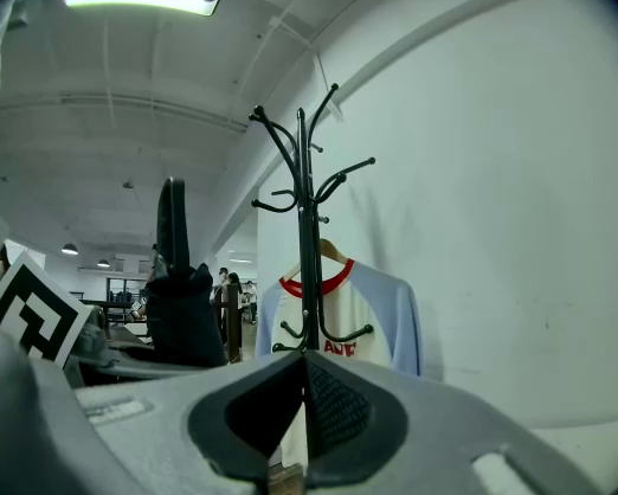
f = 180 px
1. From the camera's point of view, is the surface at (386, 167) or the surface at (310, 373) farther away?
The surface at (386, 167), it's more distant.
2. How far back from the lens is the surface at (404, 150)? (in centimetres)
Roughly 56.8 cm.
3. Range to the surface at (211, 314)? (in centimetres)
Somewhere near 15.5 cm.
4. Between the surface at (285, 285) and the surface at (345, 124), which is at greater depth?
It's the surface at (345, 124).
